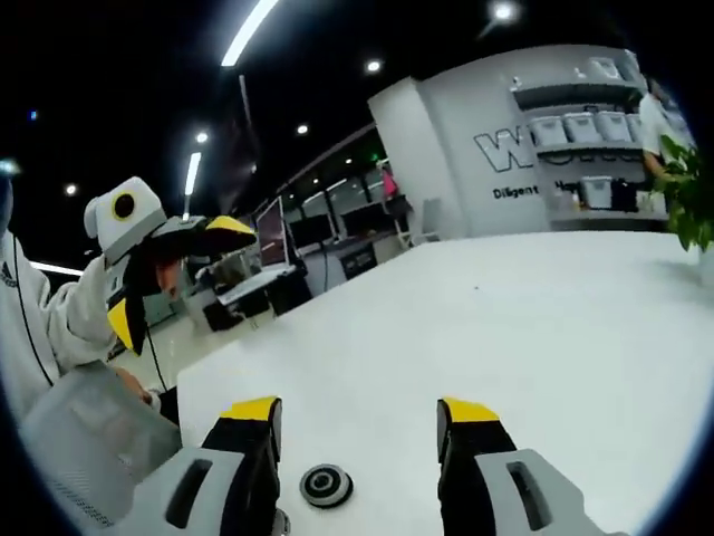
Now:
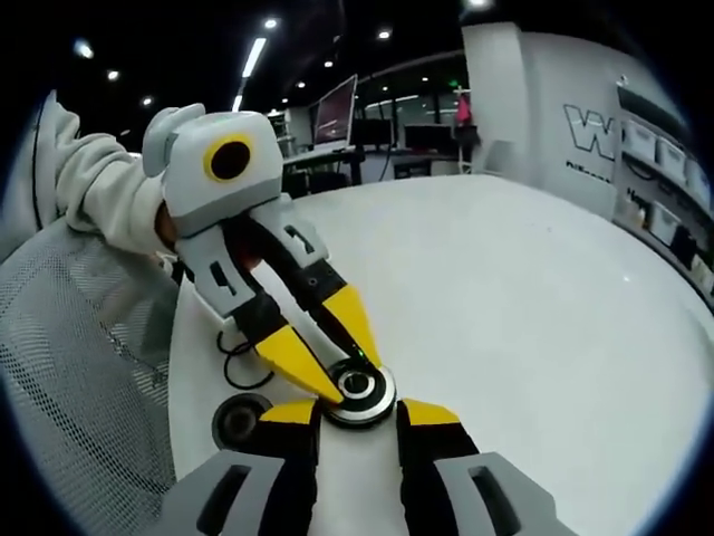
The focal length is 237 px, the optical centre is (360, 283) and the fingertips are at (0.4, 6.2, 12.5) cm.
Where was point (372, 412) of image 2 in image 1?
[336, 496]
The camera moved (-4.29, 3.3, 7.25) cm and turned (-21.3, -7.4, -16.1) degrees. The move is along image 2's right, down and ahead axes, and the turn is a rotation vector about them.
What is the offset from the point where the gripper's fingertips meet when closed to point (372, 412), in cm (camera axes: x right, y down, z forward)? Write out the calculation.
Same point in image 1: (336, 496)
Lens distortion: too large to triangulate
Depth ≈ 10.4 cm
Right of the camera ≈ 0.6 cm
Down from the camera ≈ 6.3 cm
Offset = (right, down, depth) - fingertips = (0.6, 6.3, 10.4) - (0.4, 6.2, 12.5) = (0.2, 0.1, -2.1) cm
Is that point where the fingertips would close? yes
